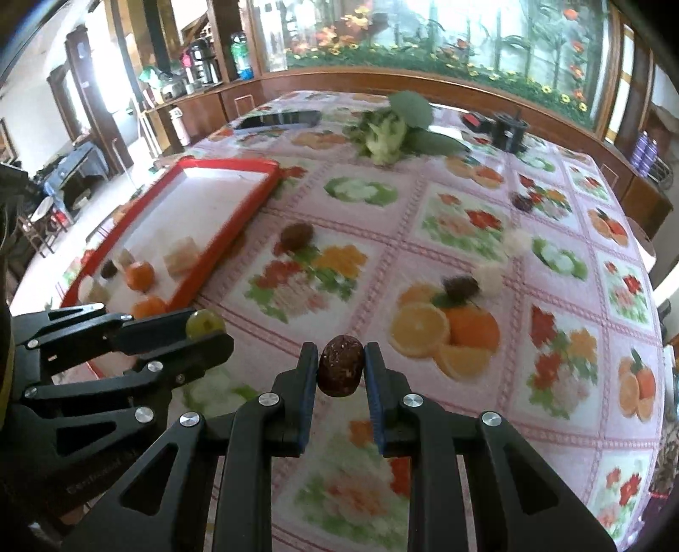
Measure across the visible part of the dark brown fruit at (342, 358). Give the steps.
Actual size ≈ 3.0 cm
Endpoints: (332, 397), (349, 335)
Apparent size = √((349 − 332)² + (397 − 335)²) = 64 px
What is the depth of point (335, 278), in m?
0.21
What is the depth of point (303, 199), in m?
0.28
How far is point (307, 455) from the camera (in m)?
0.14
